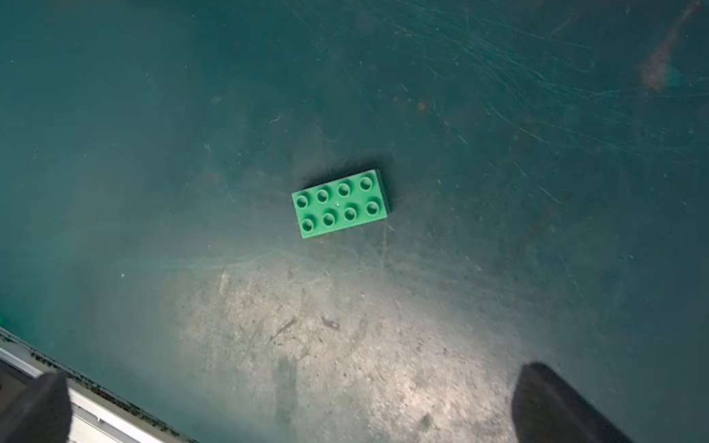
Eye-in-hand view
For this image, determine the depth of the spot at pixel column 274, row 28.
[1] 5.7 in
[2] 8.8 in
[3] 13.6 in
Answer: 3
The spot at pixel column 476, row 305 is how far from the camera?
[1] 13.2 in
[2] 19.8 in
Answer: 1
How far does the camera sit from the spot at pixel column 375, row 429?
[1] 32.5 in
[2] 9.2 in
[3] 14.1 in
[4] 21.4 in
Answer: 3
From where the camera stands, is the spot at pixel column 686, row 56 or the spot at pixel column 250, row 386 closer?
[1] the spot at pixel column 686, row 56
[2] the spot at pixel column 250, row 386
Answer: 1
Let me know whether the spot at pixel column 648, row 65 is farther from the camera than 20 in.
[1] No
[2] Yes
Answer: 1
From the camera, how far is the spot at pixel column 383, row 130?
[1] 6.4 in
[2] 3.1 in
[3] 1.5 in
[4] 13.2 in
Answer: 4
